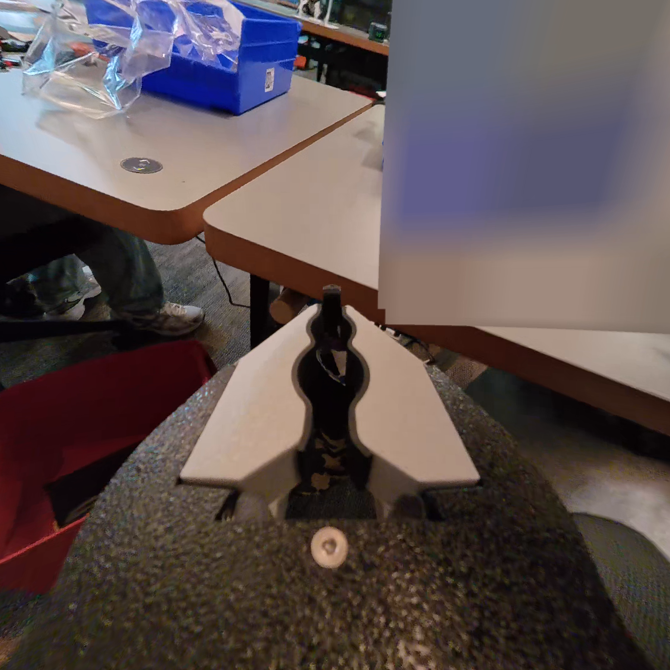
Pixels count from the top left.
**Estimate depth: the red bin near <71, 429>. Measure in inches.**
27.4

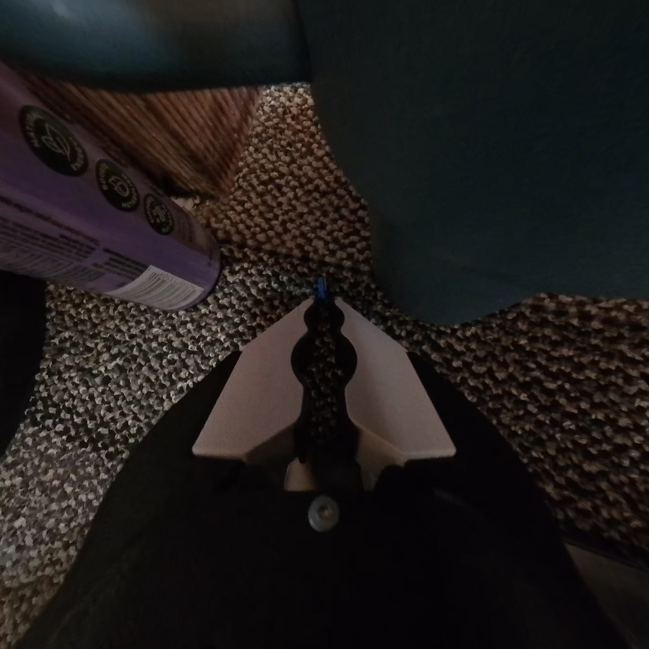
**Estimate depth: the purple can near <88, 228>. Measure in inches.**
3.6

